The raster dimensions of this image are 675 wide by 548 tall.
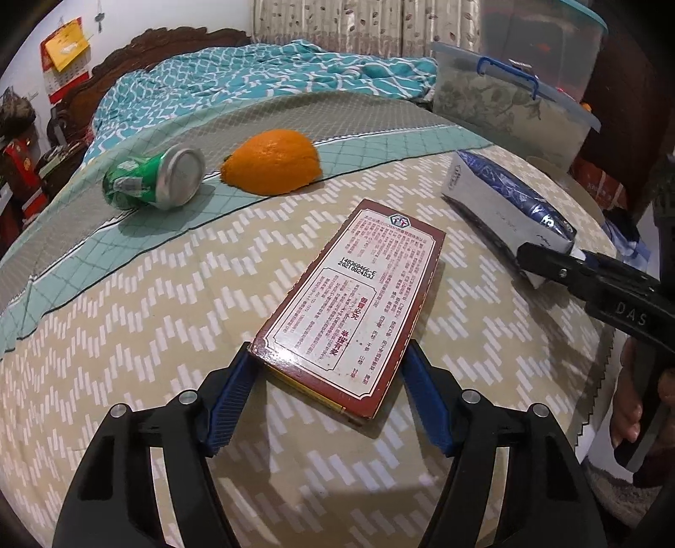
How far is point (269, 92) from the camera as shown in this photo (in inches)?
17.61

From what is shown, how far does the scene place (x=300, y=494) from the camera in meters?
0.084

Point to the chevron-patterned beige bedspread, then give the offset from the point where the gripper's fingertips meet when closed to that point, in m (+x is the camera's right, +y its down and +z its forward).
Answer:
[126,337], offset (-0.128, -0.001, -0.008)

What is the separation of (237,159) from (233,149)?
112mm

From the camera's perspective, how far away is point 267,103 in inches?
15.11

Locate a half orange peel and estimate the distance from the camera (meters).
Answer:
(272, 162), 0.192 meters

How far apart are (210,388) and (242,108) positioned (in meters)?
0.478

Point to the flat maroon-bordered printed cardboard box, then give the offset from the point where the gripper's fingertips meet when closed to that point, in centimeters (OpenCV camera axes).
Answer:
(352, 305), offset (1.0, -2.5, -1.6)

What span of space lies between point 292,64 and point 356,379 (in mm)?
1414

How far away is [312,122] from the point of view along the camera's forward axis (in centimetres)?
34.1

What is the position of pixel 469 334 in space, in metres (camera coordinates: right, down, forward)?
(0.081, 0.030, 0.134)

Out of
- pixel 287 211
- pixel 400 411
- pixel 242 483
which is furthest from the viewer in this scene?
pixel 287 211

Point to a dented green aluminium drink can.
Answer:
(154, 183)

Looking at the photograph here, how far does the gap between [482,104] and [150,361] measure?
736mm

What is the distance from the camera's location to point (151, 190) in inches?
6.11

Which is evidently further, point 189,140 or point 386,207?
point 189,140

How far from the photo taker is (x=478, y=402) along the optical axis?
0.068 meters

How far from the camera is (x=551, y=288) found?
156mm

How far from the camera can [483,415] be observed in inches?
2.47

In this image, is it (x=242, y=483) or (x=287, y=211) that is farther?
(x=287, y=211)

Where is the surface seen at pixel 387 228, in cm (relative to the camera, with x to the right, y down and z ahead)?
(3.3, -3.2, 14.7)
